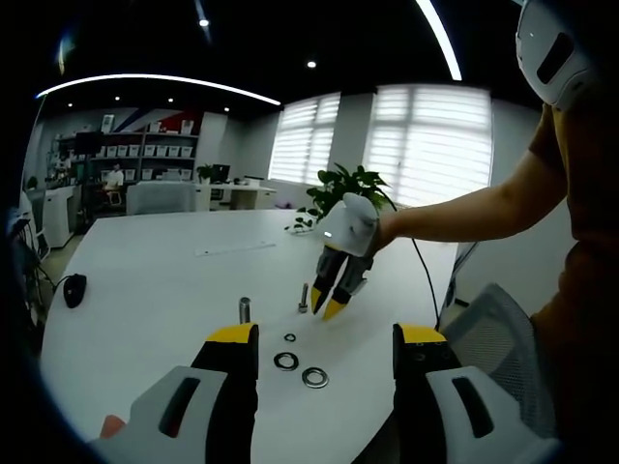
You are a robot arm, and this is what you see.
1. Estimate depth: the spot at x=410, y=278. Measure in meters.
Around 0.65 m
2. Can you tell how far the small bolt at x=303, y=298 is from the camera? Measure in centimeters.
Around 38 cm
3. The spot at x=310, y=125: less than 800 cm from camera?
Yes
